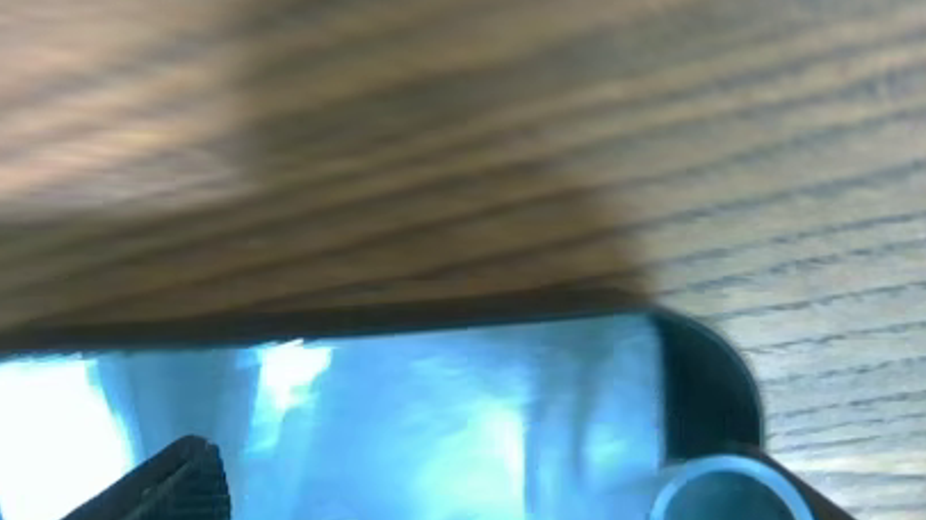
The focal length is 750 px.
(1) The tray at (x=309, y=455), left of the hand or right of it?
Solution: Left
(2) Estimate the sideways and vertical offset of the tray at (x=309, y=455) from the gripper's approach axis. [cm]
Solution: 3.9 cm to the left / 5.6 cm down
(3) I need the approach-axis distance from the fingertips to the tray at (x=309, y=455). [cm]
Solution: Approx. 6.4 cm
